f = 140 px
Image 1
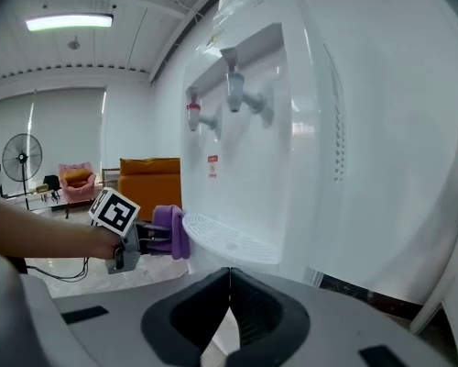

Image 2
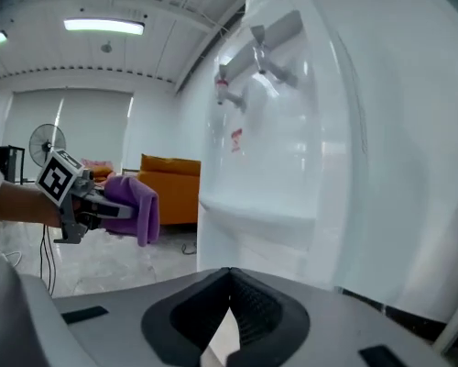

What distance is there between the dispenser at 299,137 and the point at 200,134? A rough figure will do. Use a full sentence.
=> The Euclidean distance from the dispenser at 299,137 to the point at 200,134 measures 177 cm.
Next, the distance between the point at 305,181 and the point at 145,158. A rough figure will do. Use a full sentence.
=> The actual distance between the point at 305,181 and the point at 145,158 is close to 105 cm.
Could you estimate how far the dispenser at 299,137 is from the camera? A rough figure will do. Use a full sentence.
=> The dispenser at 299,137 appears at a camera distance of 15 cm.
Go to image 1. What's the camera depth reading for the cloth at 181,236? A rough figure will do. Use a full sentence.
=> The cloth at 181,236 appears at a camera distance of 32 cm.
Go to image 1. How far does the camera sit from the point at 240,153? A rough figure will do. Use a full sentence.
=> From the lens, the point at 240,153 is about 21 cm away.
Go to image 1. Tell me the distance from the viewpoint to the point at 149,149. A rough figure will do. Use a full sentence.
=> From the look of it, the point at 149,149 is 265 cm from the camera.
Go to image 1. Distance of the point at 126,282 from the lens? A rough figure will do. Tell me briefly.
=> The depth of the point at 126,282 is 51 cm.
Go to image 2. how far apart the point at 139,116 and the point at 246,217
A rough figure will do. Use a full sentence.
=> The direct distance between the point at 139,116 and the point at 246,217 works out to 349 cm.
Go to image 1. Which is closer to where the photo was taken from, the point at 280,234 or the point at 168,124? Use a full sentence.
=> The point at 280,234 and the point at 168,124 differ in depth, and the closer of them is the point at 280,234.
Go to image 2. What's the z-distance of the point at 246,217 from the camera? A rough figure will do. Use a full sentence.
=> From the look of it, the point at 246,217 is 14 cm from the camera.
